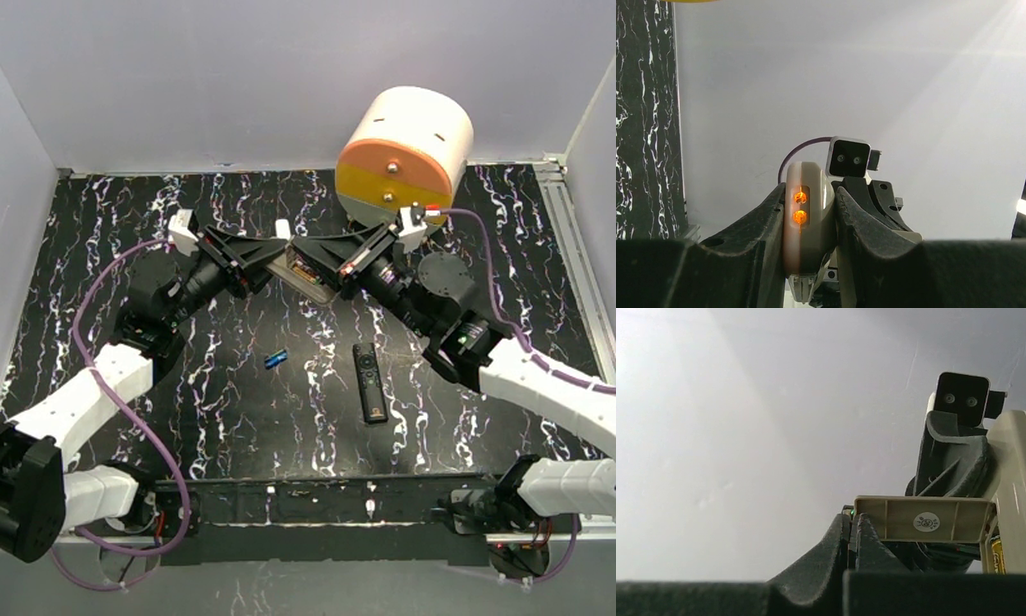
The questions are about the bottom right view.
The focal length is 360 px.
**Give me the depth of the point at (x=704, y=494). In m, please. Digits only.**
0.784

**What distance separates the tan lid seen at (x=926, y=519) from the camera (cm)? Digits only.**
15.1

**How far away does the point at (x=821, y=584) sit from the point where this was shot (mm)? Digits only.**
75

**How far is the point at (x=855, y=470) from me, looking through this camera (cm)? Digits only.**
72.3

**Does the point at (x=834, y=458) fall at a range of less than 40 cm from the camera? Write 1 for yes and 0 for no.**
0

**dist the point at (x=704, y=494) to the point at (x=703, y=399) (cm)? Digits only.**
19.5

